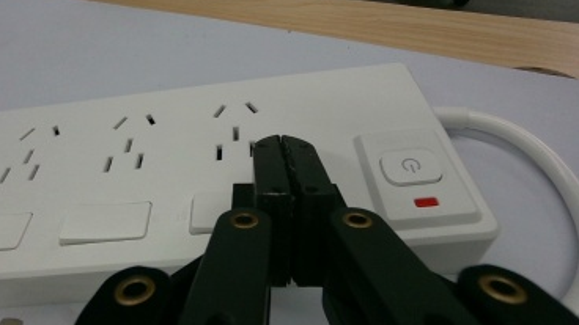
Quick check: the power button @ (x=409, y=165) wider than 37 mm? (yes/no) no
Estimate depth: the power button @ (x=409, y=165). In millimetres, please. 111
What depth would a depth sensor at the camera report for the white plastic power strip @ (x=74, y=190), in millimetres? 126
